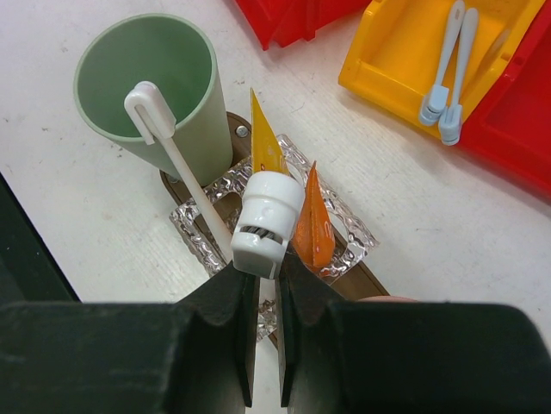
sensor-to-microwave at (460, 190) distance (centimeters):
not visible
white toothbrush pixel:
(185, 172)
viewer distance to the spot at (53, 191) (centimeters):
36
